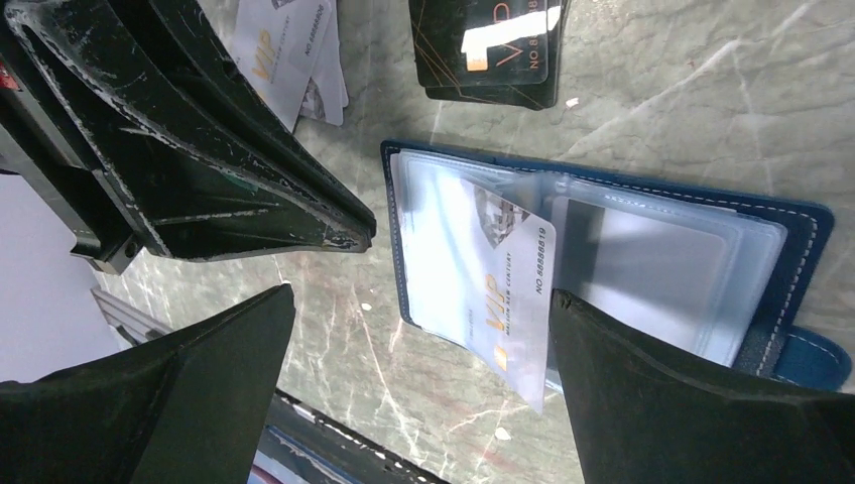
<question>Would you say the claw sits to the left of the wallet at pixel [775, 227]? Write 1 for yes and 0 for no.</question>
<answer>1</answer>
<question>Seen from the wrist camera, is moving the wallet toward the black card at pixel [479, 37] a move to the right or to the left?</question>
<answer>left</answer>
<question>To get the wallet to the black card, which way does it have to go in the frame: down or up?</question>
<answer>up</answer>
